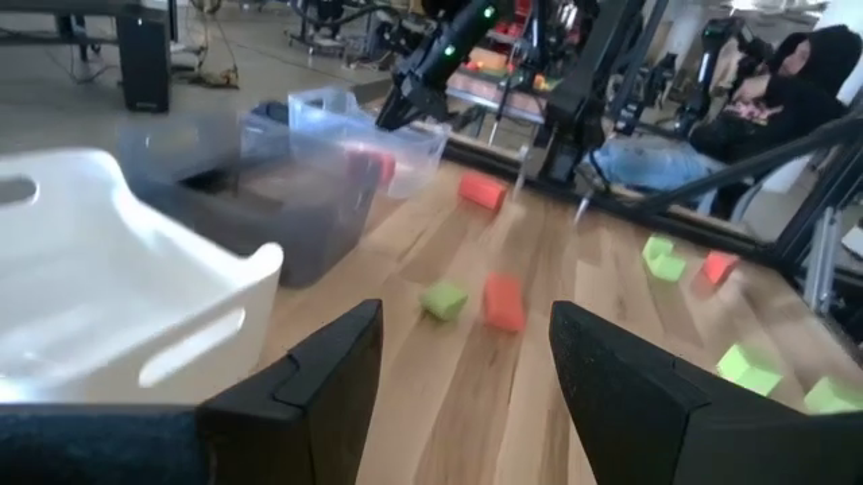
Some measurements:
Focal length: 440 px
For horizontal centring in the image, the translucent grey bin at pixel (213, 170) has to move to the right.
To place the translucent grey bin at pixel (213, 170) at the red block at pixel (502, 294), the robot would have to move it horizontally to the right in the image.
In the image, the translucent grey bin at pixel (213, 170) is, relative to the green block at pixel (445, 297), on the left.
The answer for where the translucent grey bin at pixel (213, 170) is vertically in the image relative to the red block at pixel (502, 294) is up.
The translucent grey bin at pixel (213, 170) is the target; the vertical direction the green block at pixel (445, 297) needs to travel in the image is up.
